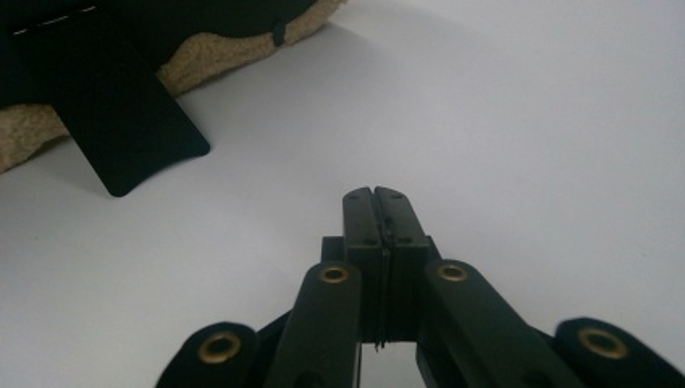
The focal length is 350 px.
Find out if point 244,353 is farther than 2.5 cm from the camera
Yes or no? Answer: yes
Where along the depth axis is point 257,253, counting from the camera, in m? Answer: around 0.160 m
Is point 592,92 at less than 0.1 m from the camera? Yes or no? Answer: no
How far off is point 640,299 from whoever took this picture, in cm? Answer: around 15.0 cm
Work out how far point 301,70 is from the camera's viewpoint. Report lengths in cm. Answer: around 21.8 cm
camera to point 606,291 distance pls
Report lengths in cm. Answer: around 15.2 cm
